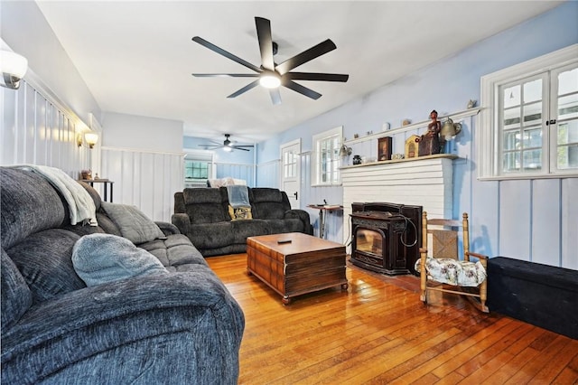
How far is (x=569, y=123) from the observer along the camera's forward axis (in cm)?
213

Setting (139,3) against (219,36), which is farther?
(219,36)

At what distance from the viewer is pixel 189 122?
5770 mm

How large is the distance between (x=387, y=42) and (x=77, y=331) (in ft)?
10.4

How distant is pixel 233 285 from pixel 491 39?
361 centimetres

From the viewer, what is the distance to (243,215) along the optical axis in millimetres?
4527

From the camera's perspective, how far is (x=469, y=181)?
272 centimetres

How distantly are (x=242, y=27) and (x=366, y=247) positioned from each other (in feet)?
9.40

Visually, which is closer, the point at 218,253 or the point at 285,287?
the point at 285,287

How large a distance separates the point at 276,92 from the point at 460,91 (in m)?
2.02

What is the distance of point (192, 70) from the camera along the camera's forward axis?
330cm

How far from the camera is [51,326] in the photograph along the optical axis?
2.09ft

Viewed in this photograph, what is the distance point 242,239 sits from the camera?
4.12 m

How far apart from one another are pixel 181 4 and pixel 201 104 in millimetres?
2543

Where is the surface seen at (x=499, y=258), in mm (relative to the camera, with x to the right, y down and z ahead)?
(1925, 598, 2338)

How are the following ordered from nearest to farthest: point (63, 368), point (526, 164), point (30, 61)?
point (63, 368) < point (30, 61) < point (526, 164)

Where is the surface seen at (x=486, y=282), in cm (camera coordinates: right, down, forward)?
(163, 74, 212)

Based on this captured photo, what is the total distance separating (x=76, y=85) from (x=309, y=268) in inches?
145

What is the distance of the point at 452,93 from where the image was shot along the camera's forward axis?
113 inches

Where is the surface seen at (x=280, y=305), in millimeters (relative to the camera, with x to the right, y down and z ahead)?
(-75, 985, 2242)

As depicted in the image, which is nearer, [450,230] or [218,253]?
[450,230]

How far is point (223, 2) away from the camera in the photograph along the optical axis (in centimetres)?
211

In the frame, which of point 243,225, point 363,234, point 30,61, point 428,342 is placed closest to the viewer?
point 428,342
